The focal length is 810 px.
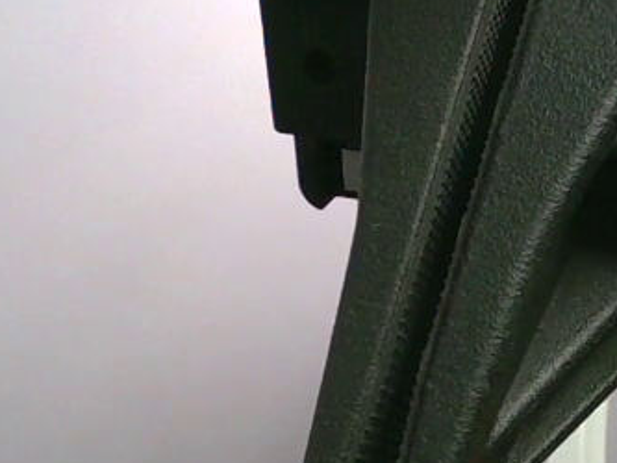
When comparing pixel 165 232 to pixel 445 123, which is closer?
pixel 445 123

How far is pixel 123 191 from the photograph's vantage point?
814 millimetres

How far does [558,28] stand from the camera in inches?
3.30

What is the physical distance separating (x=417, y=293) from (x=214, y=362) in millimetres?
745

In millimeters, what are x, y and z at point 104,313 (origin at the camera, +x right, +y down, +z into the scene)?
(-207, 85, 825)

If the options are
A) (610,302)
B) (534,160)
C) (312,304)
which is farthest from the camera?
(312,304)

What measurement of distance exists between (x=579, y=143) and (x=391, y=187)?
0.77 inches

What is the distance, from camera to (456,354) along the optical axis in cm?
7.9

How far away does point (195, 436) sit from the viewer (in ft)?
2.687

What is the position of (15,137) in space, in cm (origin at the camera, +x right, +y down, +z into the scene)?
(-29.0, -9.1, 82.6)

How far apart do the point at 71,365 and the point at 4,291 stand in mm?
102

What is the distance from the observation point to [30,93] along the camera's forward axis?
82.1 centimetres

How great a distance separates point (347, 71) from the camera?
0.458 feet

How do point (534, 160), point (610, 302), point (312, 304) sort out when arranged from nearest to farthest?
point (534, 160), point (610, 302), point (312, 304)

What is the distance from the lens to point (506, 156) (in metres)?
0.082

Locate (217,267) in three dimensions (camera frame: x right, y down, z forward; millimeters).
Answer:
(-89, 37, 805)

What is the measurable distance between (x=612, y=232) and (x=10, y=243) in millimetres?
805

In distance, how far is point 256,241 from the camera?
798mm

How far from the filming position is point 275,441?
0.807m

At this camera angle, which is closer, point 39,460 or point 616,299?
point 616,299

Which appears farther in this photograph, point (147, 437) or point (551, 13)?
point (147, 437)
